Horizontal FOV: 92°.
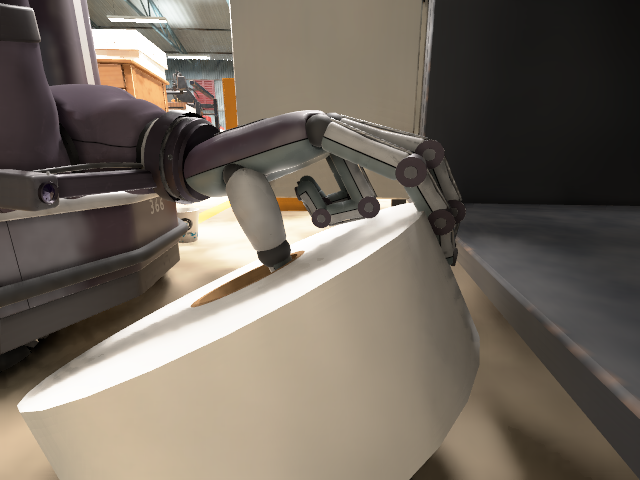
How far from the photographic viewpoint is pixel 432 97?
0.551 metres

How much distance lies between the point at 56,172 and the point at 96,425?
0.153 m

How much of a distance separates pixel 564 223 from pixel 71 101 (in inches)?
20.58

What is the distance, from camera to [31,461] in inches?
8.72

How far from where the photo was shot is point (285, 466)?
4.00 inches

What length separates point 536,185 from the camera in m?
0.560

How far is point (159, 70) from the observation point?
2635mm

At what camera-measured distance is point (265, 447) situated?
10.1 centimetres

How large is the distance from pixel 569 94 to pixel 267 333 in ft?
2.166

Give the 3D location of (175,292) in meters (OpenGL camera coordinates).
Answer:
(-0.234, -0.085, -0.502)

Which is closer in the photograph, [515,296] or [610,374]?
[610,374]

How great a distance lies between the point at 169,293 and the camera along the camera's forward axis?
498 mm

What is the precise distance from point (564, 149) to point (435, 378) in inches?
23.53

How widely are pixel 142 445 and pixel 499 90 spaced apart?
2.136 ft

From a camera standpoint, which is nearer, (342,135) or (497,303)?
(342,135)

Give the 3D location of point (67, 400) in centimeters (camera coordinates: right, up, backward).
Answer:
(-8.7, -5.5, -10.6)

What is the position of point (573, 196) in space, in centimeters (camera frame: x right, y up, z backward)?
(45.3, 7.8, -55.5)

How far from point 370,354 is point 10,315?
357mm

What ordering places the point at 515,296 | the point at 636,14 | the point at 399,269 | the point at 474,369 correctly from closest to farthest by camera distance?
the point at 399,269, the point at 474,369, the point at 515,296, the point at 636,14

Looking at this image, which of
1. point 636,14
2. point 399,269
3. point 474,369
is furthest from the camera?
point 636,14

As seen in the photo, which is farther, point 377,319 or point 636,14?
point 636,14

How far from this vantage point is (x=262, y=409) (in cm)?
10.0

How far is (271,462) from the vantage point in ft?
0.332
